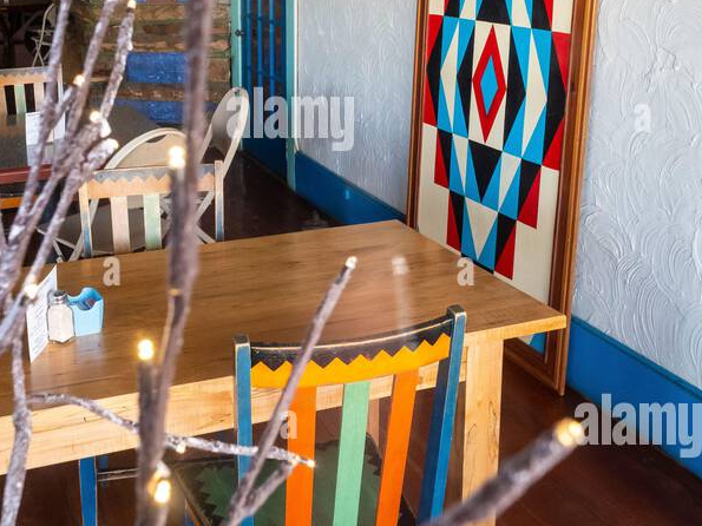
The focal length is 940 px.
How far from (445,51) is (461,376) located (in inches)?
84.2

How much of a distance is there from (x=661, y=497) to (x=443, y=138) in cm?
176

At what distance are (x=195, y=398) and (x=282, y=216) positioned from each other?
11.9ft

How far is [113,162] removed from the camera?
3301 millimetres

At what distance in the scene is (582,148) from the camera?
3302 millimetres

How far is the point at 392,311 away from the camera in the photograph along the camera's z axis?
7.23 feet

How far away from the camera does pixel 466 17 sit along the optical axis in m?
3.81

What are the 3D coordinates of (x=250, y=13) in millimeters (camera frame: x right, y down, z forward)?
(-700, -1741, 6382)

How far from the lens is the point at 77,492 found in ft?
9.60

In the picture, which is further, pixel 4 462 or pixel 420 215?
pixel 420 215

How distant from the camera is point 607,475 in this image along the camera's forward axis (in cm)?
306

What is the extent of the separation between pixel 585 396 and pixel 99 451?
2069mm

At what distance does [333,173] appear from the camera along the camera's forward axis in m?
5.36

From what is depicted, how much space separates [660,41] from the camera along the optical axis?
294 cm

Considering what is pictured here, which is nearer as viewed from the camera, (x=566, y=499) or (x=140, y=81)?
(x=566, y=499)

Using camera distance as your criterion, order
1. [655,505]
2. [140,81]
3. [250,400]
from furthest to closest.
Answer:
[140,81] → [655,505] → [250,400]

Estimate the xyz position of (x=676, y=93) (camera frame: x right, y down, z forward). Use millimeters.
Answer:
(996, -524, 2914)

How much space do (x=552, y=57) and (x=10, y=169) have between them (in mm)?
1954

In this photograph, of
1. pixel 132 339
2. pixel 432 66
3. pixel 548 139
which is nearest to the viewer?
pixel 132 339

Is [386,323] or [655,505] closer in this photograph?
[386,323]

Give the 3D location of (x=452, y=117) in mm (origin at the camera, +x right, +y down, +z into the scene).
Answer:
(429, -624, 3990)

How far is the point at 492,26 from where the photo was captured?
3.66 m

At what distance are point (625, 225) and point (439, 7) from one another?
4.49 feet
